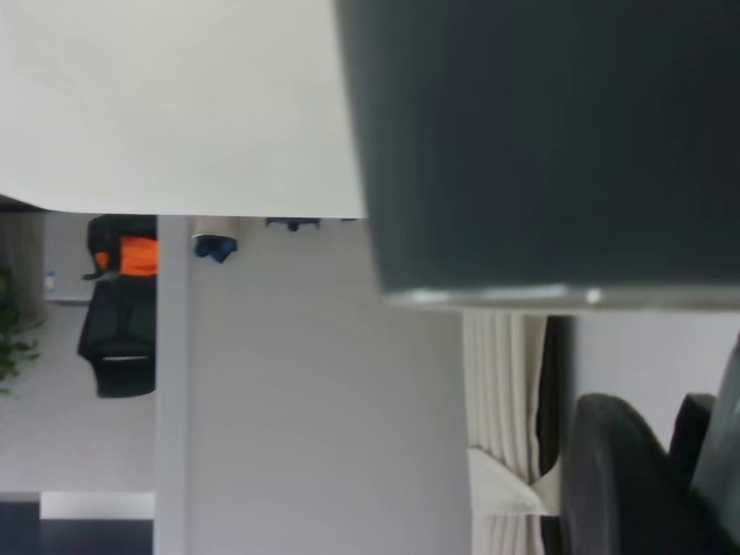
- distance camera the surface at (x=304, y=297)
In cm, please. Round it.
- From where the picture was taken, the surface at (x=304, y=297) is about 146 cm away.
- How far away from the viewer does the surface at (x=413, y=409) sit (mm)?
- The distance between the lens and the surface at (x=413, y=409) is 1444 mm.
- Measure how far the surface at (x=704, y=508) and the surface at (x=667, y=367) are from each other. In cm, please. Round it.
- The distance separating the surface at (x=704, y=508) and the surface at (x=667, y=367) is roughly 76 cm.
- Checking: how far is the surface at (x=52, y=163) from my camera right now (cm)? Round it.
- The distance between the lens and the surface at (x=52, y=163) is 42 cm.
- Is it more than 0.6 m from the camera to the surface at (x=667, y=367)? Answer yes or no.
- Yes
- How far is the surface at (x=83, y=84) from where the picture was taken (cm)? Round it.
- Looking through the camera, the surface at (x=83, y=84) is about 28 cm away.
